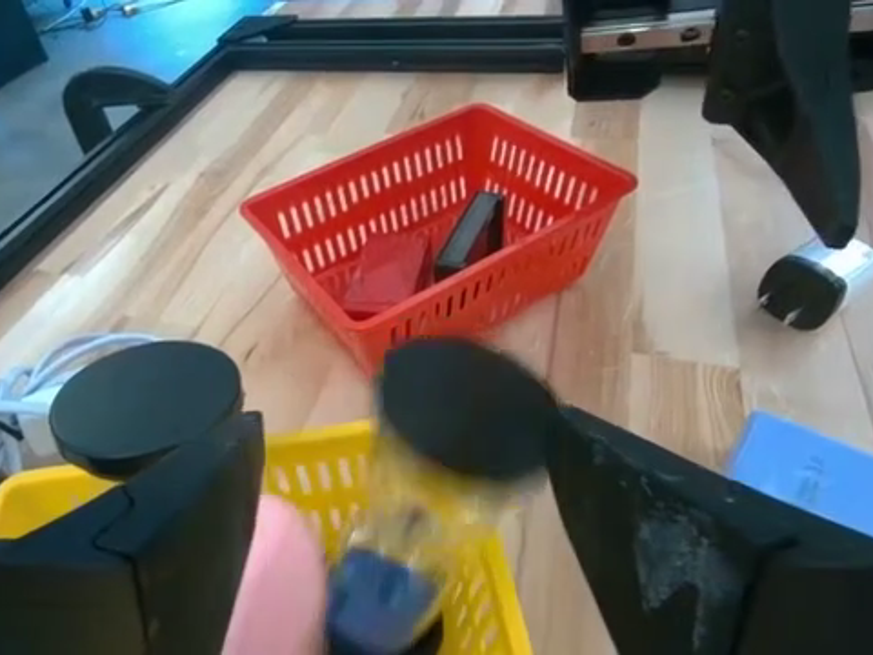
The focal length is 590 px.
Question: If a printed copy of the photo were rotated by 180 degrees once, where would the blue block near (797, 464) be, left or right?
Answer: Left.

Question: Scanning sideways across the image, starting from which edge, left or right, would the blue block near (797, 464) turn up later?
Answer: Left.

